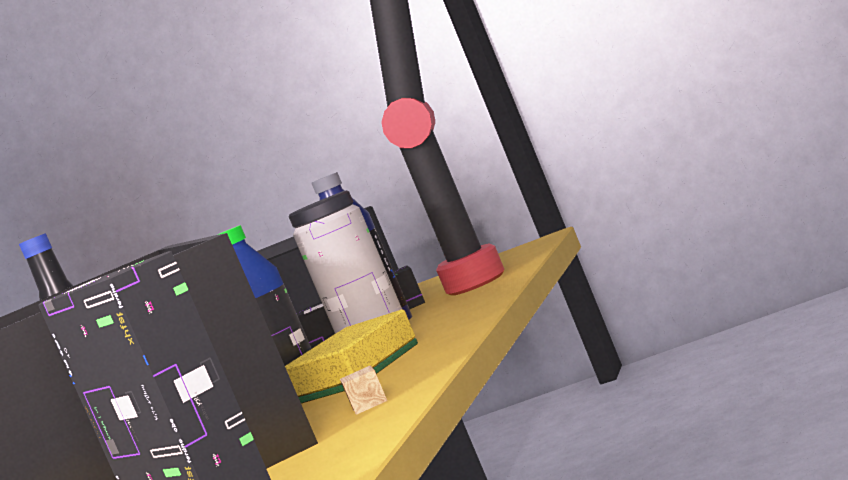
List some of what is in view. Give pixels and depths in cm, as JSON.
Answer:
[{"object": "block", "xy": [363, 389], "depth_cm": 102.7}, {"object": "sponge", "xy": [351, 354], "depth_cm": 113.9}]

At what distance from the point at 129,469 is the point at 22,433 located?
0.22 m

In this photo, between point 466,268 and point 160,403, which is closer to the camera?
point 160,403

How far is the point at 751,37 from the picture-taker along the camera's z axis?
3.78 m

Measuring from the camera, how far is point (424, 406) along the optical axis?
0.96 meters

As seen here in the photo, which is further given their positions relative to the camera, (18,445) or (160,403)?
(18,445)

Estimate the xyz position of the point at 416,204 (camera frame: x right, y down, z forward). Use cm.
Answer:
(-2.3, -10.9, 405.4)

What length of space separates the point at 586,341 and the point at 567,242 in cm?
239.3

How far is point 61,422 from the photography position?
92.8 cm

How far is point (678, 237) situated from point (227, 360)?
3.09 m

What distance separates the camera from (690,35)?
12.507 ft

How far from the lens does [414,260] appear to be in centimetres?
408.6

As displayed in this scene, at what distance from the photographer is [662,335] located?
13.058ft

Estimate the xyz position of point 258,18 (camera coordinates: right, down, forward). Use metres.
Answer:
(-0.506, -0.677, 4.046)

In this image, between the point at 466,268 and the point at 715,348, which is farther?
the point at 715,348

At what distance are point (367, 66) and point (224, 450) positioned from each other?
337.0 cm

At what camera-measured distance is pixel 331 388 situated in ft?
3.77

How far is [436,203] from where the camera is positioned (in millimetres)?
1418
